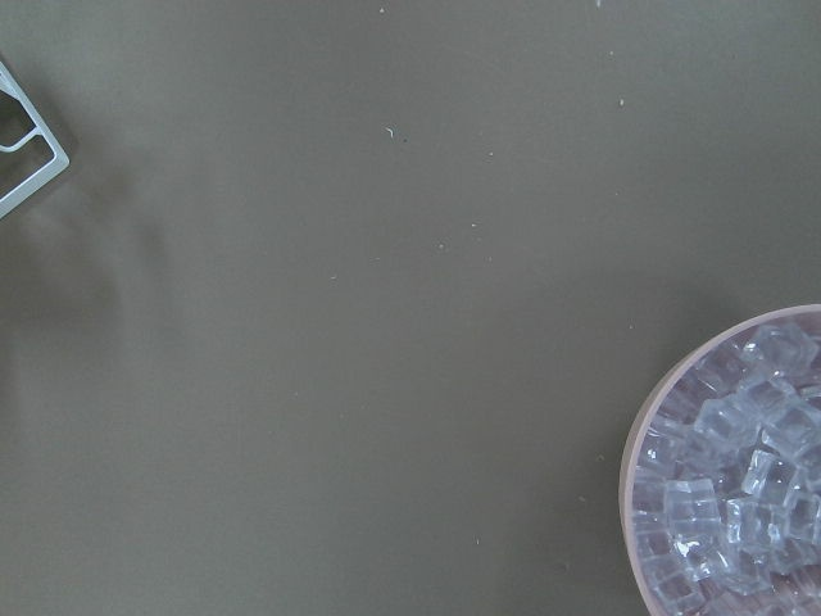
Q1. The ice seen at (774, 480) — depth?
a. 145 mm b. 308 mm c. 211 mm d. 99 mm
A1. b. 308 mm

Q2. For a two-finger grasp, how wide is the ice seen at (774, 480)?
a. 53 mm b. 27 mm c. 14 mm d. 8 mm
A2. b. 27 mm

